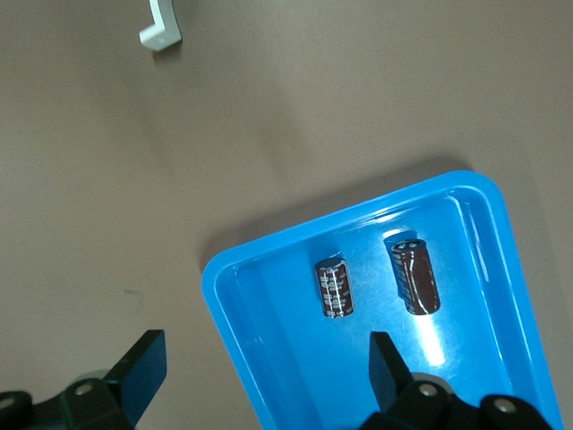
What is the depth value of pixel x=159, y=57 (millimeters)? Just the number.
299
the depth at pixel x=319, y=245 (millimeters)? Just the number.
321
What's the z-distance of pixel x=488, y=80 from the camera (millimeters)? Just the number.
285
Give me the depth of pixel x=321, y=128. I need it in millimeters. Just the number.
302
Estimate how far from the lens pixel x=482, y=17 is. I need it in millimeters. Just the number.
275
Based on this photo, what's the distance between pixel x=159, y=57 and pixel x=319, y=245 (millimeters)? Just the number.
217
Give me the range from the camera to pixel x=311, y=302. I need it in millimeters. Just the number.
334
